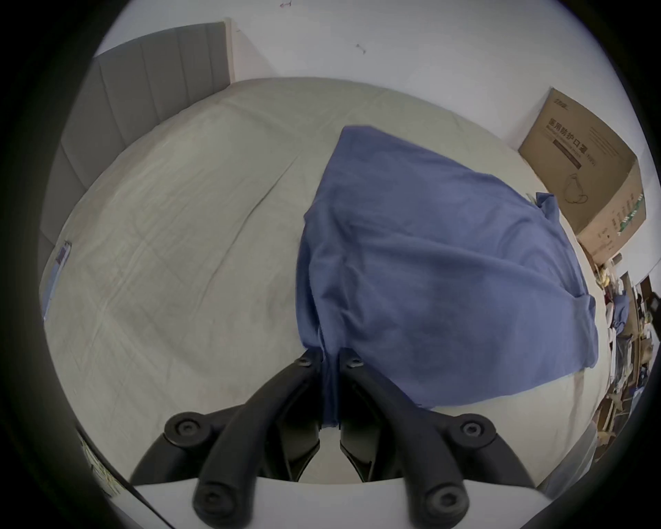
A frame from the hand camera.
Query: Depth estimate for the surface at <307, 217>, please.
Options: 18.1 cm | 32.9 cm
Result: 18.1 cm
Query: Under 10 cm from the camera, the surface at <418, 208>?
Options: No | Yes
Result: No
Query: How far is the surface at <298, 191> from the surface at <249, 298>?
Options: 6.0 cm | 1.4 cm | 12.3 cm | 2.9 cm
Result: 12.3 cm
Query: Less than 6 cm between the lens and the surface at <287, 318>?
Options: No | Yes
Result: No
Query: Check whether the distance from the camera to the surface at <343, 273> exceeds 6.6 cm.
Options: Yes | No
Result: Yes
